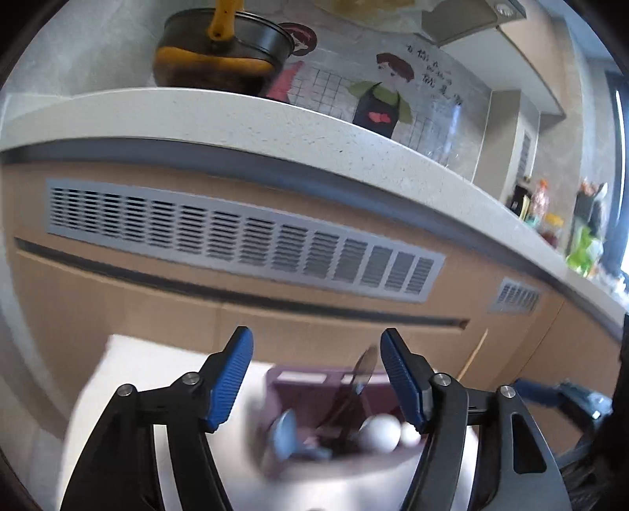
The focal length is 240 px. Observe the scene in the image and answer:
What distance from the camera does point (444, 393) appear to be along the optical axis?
0.064 meters

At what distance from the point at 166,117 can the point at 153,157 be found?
47 mm

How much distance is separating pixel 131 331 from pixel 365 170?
0.367m

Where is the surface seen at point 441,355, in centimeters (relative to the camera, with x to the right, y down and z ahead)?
(24.9, 17.9, 40.8)

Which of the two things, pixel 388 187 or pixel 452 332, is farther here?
pixel 452 332

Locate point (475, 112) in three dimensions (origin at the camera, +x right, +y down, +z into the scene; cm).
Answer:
(70.0, -66.1, 72.2)

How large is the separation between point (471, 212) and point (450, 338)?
251mm

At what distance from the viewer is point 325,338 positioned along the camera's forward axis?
0.324m

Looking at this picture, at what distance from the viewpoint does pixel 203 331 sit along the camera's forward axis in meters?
0.285

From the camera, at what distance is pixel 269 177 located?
8.88 inches

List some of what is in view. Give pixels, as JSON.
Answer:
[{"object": "metal spoon", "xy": [364, 370]}]

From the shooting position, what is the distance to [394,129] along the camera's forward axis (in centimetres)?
72.9

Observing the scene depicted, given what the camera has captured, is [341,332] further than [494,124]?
No

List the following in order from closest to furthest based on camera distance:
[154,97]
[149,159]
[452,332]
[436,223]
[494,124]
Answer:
[154,97], [149,159], [436,223], [452,332], [494,124]

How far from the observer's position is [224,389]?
7.6 cm

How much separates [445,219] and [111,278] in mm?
448

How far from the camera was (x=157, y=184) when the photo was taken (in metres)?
0.201

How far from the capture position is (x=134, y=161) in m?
0.182
